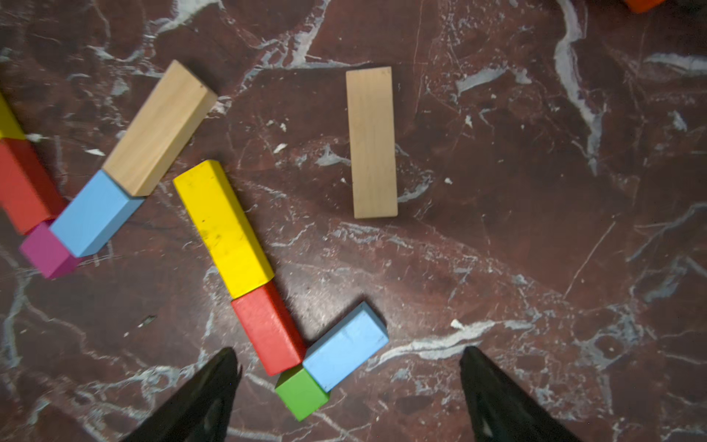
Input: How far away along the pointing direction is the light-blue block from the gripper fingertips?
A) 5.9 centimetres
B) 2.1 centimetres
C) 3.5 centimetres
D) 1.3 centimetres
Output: A
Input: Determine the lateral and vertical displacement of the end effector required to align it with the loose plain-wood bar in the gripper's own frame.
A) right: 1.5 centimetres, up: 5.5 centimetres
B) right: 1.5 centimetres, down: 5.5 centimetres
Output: A
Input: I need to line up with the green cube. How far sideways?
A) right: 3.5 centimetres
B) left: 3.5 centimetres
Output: B
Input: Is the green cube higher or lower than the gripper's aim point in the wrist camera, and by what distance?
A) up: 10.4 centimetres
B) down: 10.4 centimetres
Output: B
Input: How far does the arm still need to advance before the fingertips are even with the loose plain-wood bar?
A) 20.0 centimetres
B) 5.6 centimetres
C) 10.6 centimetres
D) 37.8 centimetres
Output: C
